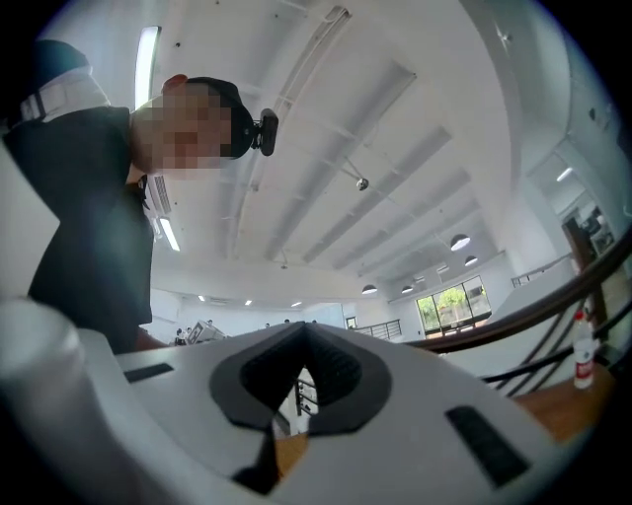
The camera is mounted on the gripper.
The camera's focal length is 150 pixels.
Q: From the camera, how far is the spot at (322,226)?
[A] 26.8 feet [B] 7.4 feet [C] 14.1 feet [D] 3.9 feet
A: [C] 14.1 feet
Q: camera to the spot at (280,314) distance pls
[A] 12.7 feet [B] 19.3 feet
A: [B] 19.3 feet
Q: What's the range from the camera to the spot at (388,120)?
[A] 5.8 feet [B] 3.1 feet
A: [A] 5.8 feet
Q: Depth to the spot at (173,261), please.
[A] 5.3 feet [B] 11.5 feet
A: [B] 11.5 feet
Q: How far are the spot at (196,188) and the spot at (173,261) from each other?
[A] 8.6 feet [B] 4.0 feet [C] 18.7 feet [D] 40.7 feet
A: [A] 8.6 feet
